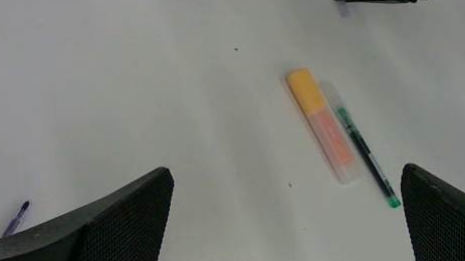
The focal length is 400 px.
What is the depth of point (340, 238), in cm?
35.2
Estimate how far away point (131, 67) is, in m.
0.323
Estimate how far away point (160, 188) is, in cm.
13.6
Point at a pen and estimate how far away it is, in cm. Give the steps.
Pixel: (329, 90)
Opposite edges: (325, 83), (396, 207)
Span in the image = sqrt((396 - 325)**2 + (207 - 83)**2) = 143 px
True span ~ 14.3 cm
Depth = focal length * true span / span in the image = 400 * 14.3 / 143 = 40.0 cm
